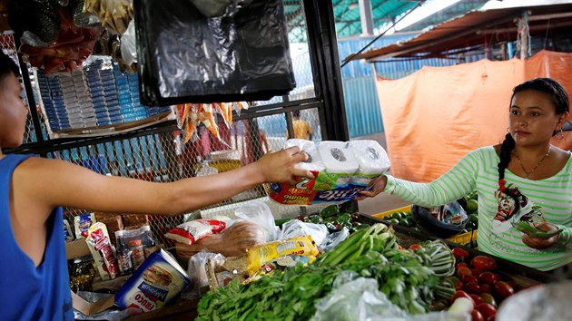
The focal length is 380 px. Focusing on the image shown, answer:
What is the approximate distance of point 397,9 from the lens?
67.3ft

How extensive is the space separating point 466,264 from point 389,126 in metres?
8.20

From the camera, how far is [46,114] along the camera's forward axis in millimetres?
3139

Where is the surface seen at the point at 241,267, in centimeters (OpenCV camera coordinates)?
(-29, 70, 246)

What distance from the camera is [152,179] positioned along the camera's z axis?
11.6ft

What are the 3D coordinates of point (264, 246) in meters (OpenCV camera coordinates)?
(-0.14, 0.56, 2.46)

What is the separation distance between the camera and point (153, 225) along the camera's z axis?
3.65 metres

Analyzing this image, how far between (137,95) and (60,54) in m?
0.64

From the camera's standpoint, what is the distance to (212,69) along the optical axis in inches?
66.4

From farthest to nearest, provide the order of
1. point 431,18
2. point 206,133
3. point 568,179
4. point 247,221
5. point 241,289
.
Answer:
point 431,18 → point 206,133 → point 247,221 → point 568,179 → point 241,289

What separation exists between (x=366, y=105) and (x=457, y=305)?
534 inches

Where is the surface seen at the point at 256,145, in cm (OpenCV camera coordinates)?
(-29, -15, 377)

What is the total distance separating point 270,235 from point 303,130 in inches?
77.3

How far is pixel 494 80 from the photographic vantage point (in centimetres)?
705

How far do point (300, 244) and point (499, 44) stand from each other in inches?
500

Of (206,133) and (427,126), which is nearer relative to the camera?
(206,133)

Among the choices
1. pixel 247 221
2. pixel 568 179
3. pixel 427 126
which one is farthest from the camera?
pixel 427 126

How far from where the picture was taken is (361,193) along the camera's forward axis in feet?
7.43

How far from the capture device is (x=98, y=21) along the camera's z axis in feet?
7.67

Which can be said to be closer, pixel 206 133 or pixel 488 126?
pixel 206 133

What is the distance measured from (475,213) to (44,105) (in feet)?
14.0

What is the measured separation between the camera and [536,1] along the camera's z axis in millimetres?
6230

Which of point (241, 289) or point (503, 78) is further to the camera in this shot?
point (503, 78)
